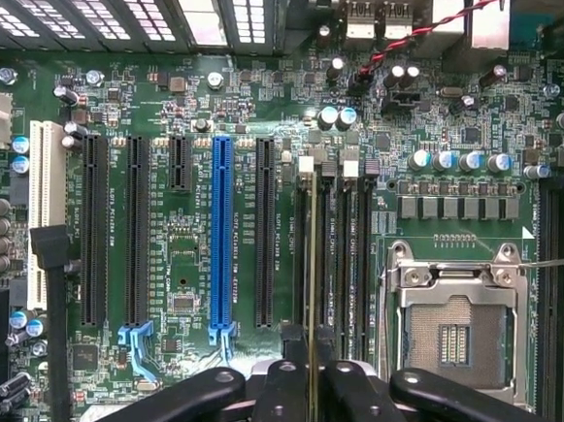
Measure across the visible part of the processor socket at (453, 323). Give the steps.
Physical size ≈ 6.9 cm
Edge pixels: (395, 322), (527, 325)
Apparent size = √((527 - 395)² + (325 - 322)²) = 132 px
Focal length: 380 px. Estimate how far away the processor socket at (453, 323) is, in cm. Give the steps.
Distance = focal length × physical size / apparent size = 380 × 6.9 / 132 = 19.9 cm
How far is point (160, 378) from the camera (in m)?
0.19
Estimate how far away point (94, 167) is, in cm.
17.9
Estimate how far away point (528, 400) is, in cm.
19.3
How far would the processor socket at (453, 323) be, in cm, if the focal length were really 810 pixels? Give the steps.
Distance = focal length × physical size / apparent size = 810 × 6.9 / 132 = 42.3 cm
